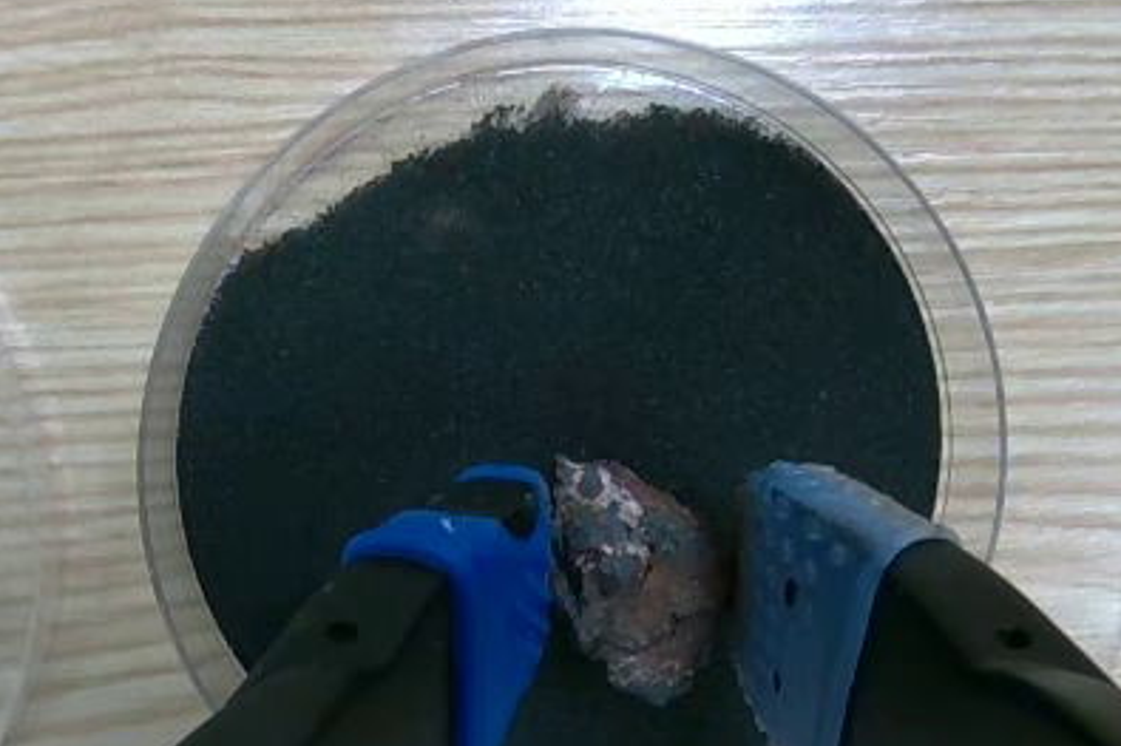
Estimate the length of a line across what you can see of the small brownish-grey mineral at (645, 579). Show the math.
Real size ~ 2.1 cm
Endpoints: (557, 582), (724, 578)
Apparent size = sqrt((724 - 557)**2 + (582 - 578)**2) = 167 px
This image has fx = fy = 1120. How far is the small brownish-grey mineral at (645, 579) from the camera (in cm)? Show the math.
Distance = focal length * real size / apparent size = 1120 * 2.1 / 167 = 14.1 cm
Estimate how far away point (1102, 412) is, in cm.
13.2
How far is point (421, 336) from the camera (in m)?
0.120
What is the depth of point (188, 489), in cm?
12.0
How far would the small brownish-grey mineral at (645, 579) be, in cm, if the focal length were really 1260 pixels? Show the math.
Distance = focal length * real size / apparent size = 1260 * 2.1 / 167 = 15.8 cm
